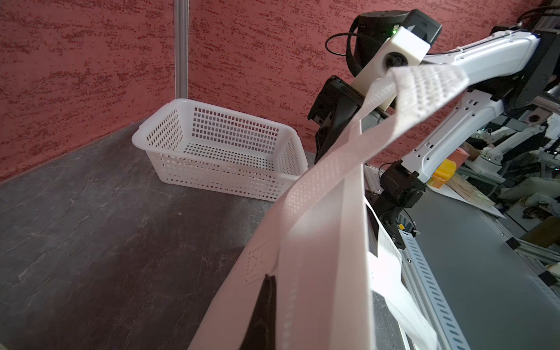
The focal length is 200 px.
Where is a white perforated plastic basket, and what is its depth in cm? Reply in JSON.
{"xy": [211, 147], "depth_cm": 58.3}
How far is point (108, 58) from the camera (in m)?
0.48
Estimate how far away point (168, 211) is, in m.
0.38
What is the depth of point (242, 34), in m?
0.67
